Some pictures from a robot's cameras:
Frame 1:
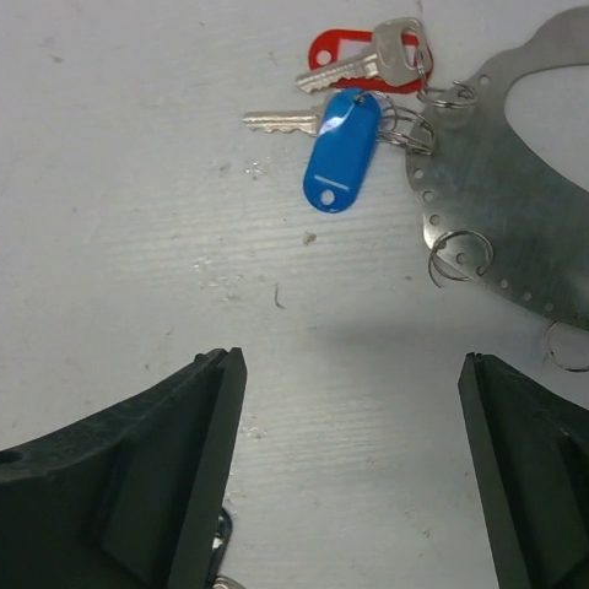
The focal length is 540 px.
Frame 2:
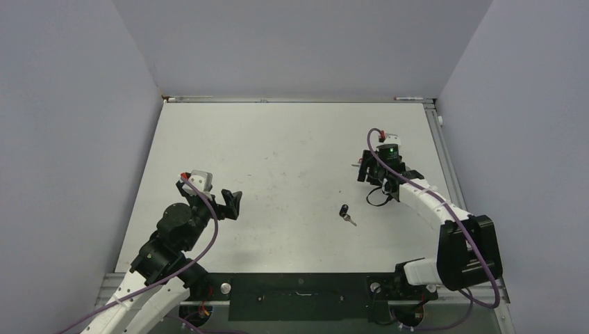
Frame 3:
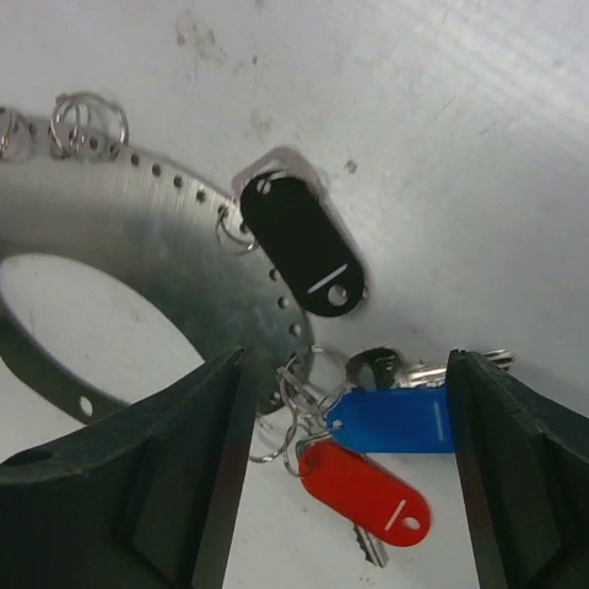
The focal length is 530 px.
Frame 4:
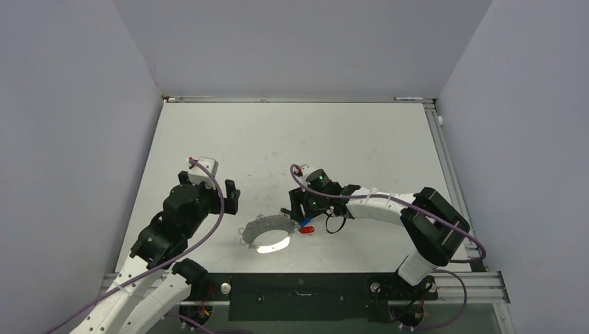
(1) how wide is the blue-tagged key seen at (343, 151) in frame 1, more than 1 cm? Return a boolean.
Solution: True
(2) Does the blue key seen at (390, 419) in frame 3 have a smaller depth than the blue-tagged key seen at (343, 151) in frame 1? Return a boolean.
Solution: True
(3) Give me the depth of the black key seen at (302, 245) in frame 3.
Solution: 16.3 cm.
